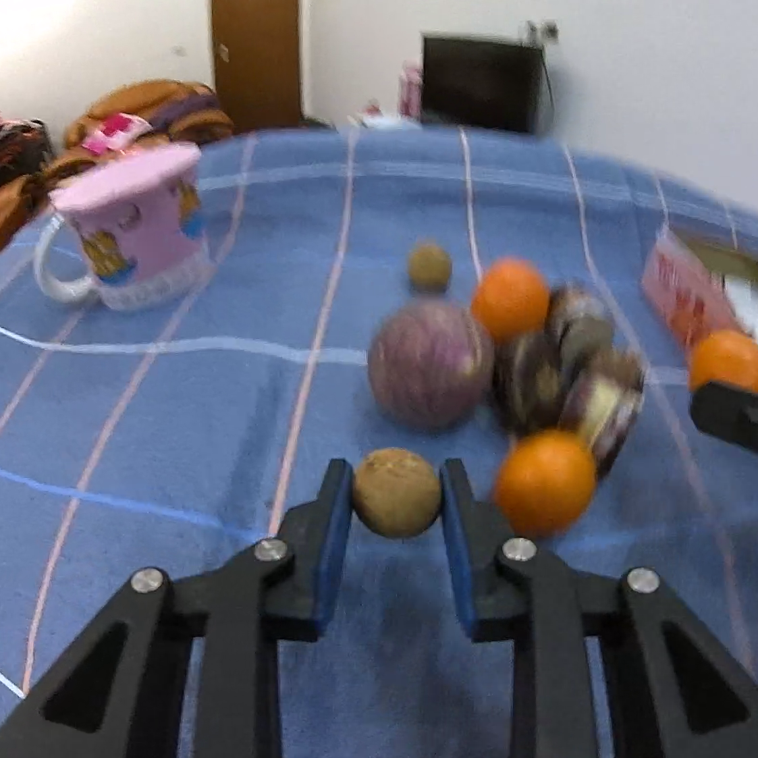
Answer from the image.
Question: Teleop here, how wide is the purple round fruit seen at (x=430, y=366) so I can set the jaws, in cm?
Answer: 4.5

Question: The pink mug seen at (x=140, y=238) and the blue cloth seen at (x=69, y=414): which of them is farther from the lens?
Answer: pink mug

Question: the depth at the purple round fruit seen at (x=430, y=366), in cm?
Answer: 14.3

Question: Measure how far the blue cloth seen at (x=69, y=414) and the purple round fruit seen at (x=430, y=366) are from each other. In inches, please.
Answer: 6.9

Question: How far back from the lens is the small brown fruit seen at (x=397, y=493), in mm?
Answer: 102

